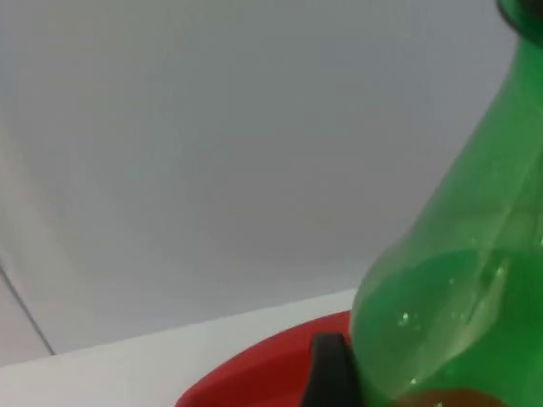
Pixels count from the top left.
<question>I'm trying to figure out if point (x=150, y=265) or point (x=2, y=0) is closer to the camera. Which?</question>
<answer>point (x=2, y=0)</answer>
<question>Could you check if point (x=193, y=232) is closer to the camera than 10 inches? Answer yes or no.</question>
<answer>no</answer>
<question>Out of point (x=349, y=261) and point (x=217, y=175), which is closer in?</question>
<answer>point (x=217, y=175)</answer>
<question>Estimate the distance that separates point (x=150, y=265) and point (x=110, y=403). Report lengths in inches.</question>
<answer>4.0 inches</answer>
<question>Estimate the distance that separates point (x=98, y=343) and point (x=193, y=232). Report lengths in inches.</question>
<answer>5.2 inches</answer>
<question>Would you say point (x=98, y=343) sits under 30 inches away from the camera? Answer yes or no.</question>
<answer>yes</answer>
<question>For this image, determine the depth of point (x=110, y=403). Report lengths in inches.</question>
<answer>16.3 inches</answer>
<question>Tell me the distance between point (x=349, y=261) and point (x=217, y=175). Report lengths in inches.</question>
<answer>5.2 inches</answer>
